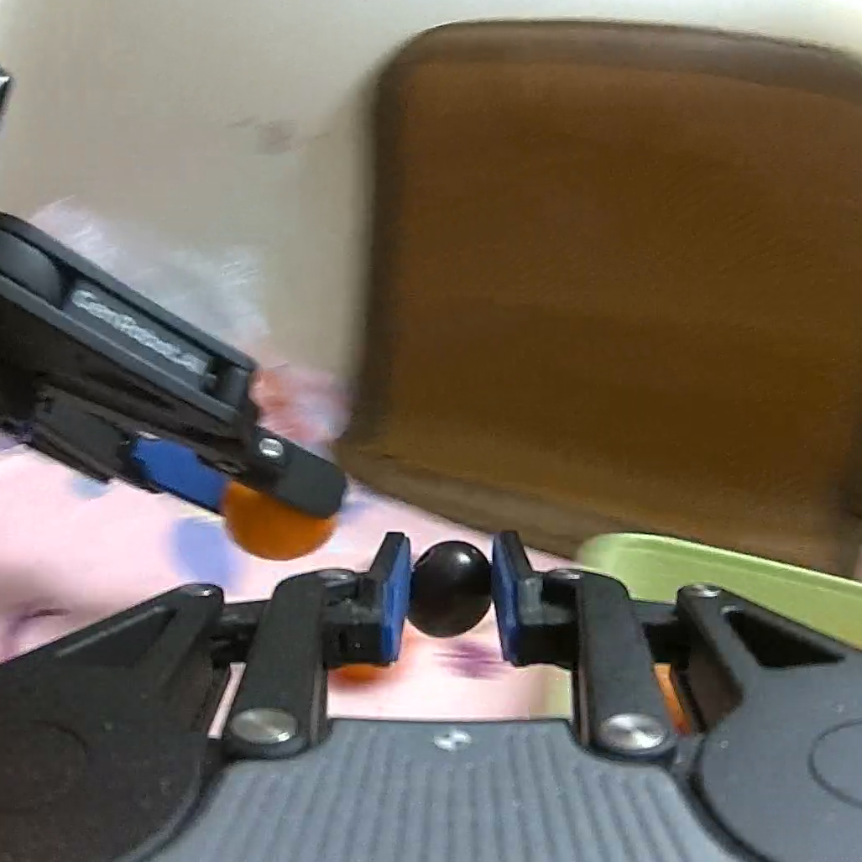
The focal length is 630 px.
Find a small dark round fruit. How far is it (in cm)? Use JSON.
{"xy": [451, 589], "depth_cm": 12.9}
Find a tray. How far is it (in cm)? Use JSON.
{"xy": [755, 575], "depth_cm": 26.2}
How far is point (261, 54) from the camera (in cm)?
45.9
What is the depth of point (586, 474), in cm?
40.6
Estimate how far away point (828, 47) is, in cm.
29.8
